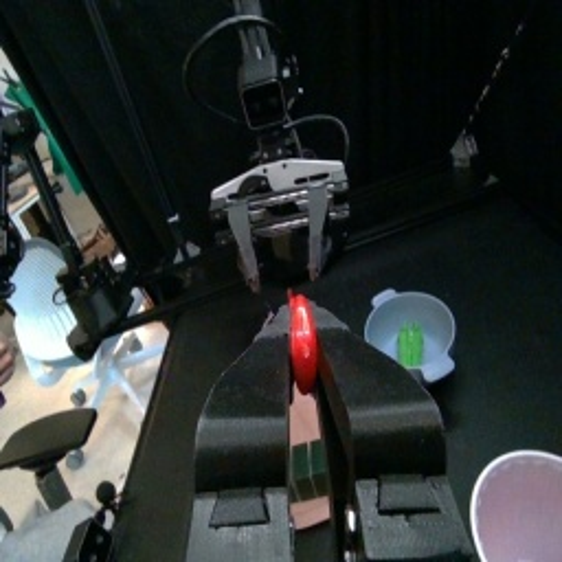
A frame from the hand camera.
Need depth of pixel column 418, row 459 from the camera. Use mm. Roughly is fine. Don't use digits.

Seventy-two millimetres

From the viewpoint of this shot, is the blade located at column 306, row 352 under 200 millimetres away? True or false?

True

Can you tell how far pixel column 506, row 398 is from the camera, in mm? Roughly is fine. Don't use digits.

Four hundred twenty millimetres

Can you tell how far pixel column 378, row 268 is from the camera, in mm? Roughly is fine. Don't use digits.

Six hundred ninety-two millimetres

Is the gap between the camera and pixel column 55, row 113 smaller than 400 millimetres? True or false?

False

